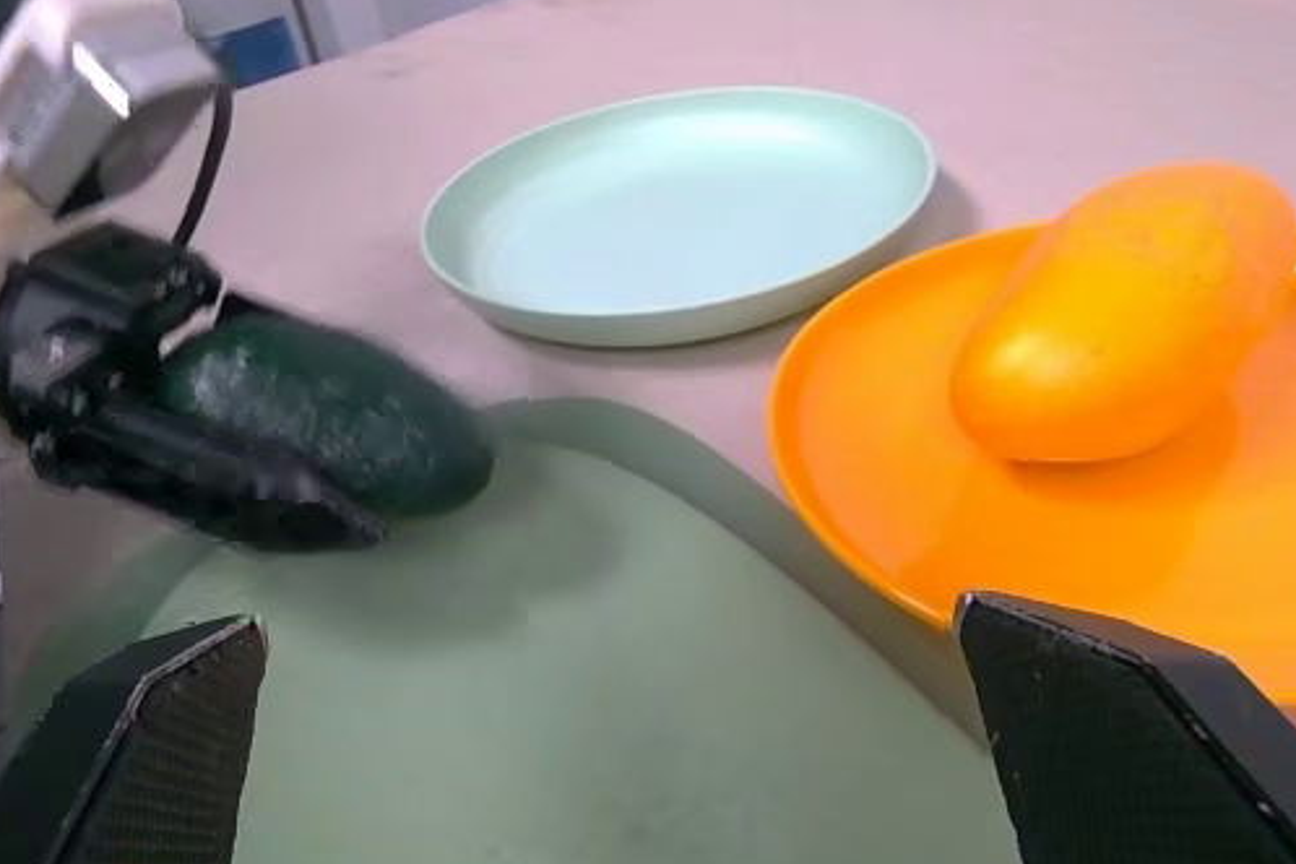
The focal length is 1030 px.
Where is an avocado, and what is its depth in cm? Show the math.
Location: (316, 389)
Edges: (194, 337), (484, 484)
Apparent size = √((484 - 194)² + (484 - 337)²) = 325 px
Physical size ≈ 8.0 cm
Depth = focal length × physical size / apparent size = 1030 × 8.0 / 325 = 25.4 cm
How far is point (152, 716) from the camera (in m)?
0.07
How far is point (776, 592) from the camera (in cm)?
24.9
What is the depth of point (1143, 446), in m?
0.24
